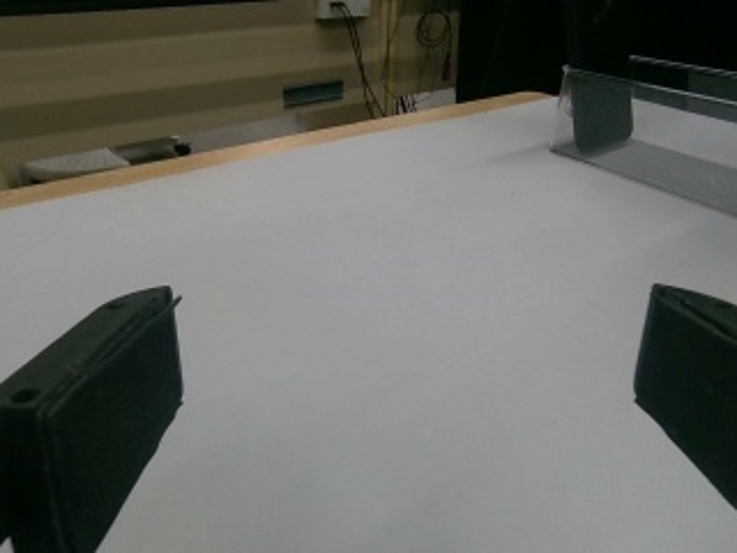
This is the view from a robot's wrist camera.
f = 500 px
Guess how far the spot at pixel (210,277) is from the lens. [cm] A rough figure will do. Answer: 28 centimeters
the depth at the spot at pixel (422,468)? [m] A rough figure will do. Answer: 0.18 meters
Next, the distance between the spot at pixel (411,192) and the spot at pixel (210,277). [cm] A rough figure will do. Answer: 17 centimeters
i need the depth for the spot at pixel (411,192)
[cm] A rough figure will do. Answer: 39 centimeters
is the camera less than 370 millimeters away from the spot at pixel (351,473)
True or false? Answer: true
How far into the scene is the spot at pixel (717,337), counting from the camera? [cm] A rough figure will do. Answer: 8 centimeters
